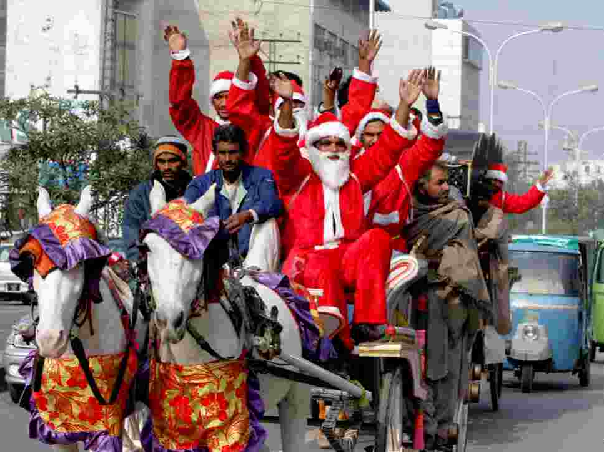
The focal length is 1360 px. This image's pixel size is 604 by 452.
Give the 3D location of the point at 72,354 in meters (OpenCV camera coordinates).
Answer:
(-1.03, 0.58, 6.13)

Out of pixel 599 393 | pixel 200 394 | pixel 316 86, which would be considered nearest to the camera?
pixel 200 394

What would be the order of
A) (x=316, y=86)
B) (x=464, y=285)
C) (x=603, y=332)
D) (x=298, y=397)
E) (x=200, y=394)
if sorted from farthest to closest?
(x=316, y=86), (x=603, y=332), (x=464, y=285), (x=298, y=397), (x=200, y=394)

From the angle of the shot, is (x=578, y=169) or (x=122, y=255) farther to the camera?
(x=578, y=169)

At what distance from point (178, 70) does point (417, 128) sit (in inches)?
72.7

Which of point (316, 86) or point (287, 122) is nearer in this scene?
point (287, 122)

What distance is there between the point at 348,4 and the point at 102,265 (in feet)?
238

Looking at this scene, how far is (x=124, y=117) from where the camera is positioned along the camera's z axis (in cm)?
1987

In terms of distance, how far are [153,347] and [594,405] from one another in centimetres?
1105

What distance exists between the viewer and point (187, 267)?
5815 mm

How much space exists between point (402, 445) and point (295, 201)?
1.91 metres

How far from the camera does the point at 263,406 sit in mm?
6562

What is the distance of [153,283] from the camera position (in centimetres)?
579

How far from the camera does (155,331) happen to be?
6.19 meters

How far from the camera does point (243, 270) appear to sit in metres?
6.94

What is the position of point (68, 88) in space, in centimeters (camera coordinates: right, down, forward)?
(-955, -565, 5557)

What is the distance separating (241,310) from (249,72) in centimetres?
299

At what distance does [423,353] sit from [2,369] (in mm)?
6866

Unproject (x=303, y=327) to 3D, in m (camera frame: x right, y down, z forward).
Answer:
(0.01, 0.54, 7.16)

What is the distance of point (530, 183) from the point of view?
66779 mm

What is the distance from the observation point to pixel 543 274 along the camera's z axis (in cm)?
1896

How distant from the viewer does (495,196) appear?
43.4ft
